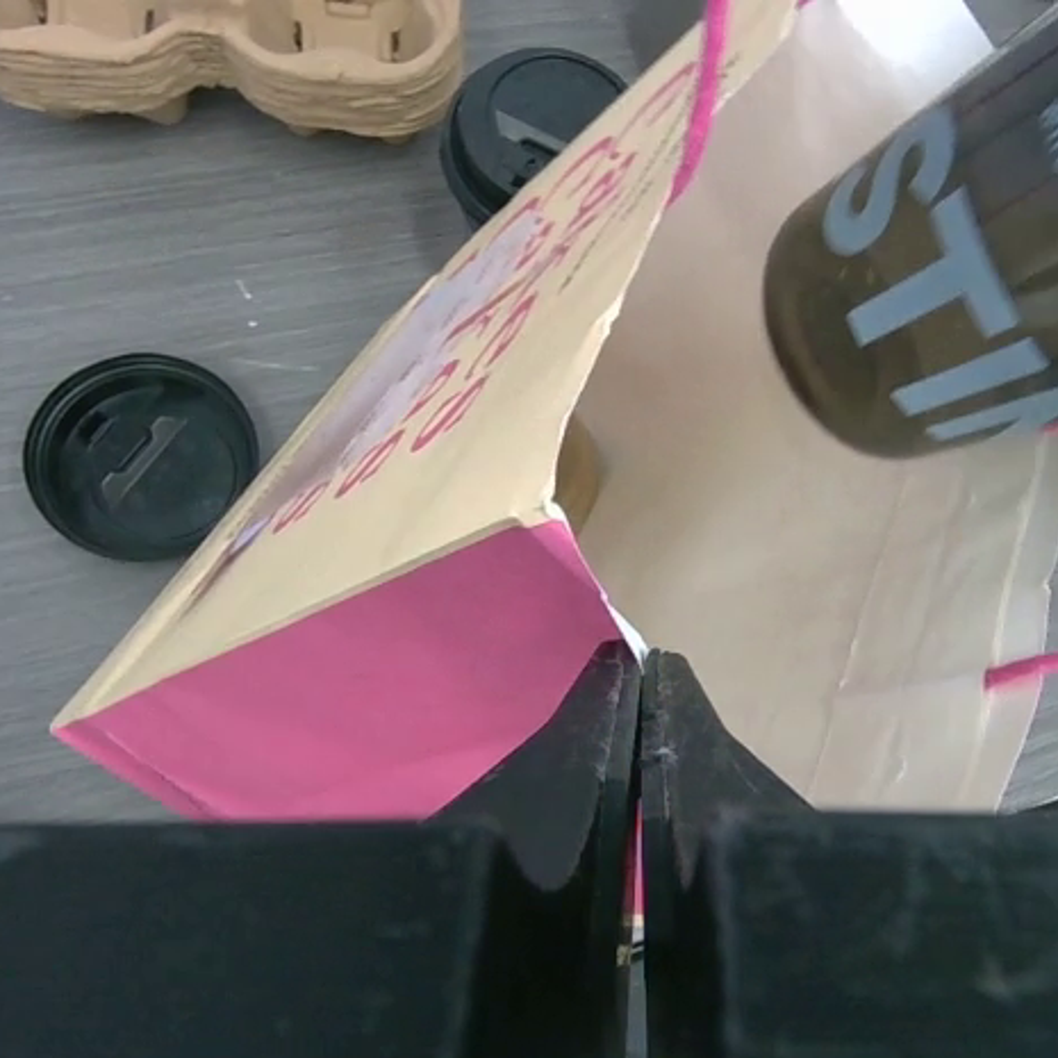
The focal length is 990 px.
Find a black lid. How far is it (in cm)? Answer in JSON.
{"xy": [139, 444], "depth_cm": 42.8}
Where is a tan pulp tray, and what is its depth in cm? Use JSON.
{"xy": [349, 67], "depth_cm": 41.6}
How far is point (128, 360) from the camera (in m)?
0.42
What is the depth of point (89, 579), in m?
0.42
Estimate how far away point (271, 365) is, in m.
0.46
